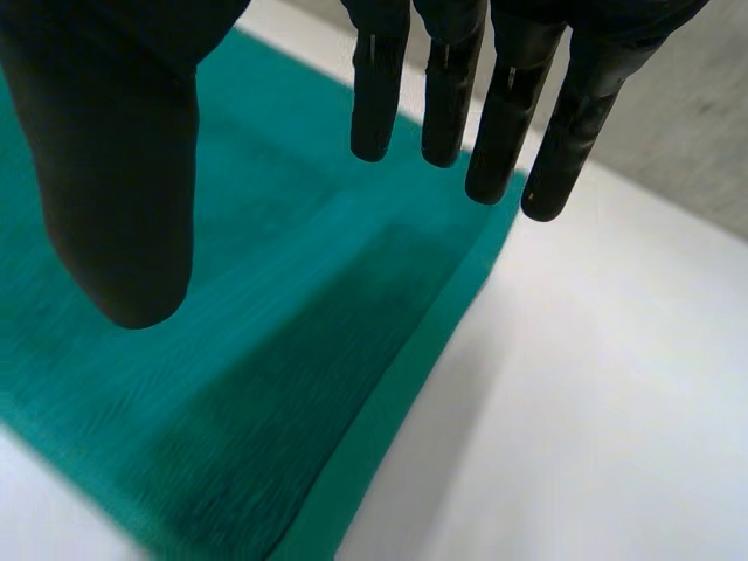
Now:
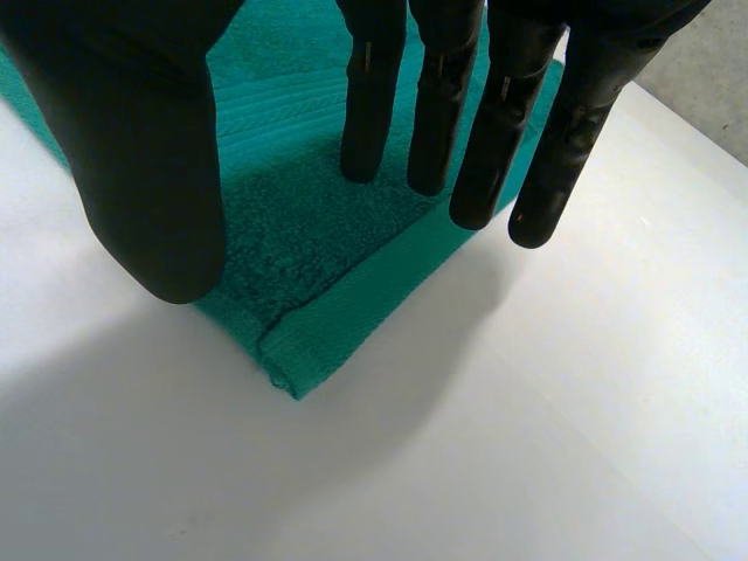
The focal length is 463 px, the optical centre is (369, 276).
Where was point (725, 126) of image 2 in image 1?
[641, 170]
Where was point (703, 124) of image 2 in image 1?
[622, 170]
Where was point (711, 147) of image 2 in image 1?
[633, 192]
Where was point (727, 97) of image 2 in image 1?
[637, 145]
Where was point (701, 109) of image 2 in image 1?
[618, 157]
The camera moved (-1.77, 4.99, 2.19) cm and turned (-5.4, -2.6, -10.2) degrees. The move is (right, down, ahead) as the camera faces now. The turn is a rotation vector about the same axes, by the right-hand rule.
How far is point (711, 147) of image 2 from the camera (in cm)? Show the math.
In image 1: (633, 192)
Lens distortion: small
Corrected for the turn = (633, 192) rotated by (5.4, 2.6, 10.2) degrees = (682, 196)
Parallax in y = 196 - 147 = 49 px
Pixels from centre = 196 - 276 = -80 px
Depth = (focal length * move down - pixels from centre * move ahead) / parallax = (463 * 4.99 - (-80) * 2.19) / 49 = (2310.37 - (-175.2)) / 49 = 2485.57 / 49 = 50.7 cm
